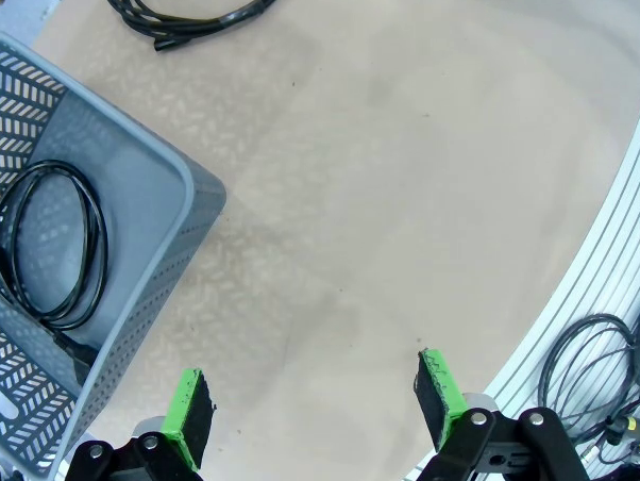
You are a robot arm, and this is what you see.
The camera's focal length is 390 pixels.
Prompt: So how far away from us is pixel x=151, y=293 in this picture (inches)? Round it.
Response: The camera is 9in from pixel x=151, y=293.

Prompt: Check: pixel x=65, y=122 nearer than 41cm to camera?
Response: yes

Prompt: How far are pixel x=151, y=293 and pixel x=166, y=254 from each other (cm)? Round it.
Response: It's about 5cm.

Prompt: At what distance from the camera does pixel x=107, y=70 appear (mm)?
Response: Close to 299mm.

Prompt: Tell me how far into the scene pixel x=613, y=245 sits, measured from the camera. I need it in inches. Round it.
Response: Maybe 19in.

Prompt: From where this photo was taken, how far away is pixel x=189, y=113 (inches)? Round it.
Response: The depth is 12in.

